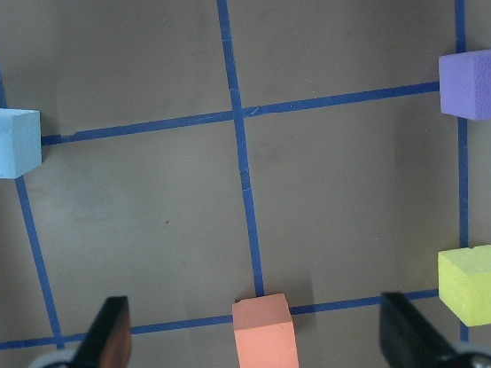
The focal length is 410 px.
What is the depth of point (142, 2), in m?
0.413
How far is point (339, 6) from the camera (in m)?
0.414
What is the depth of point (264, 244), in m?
0.466
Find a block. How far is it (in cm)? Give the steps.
Position in the image: (264, 330)
Edge pixels: (235, 337), (294, 329)
Size in pixels = √((294 - 235)² + (337 - 329)²) = 60 px
True size ≈ 6.1 cm
Distance = focal length × true size / size in pixels = 410 × 6.1 / 60 = 41.7 cm
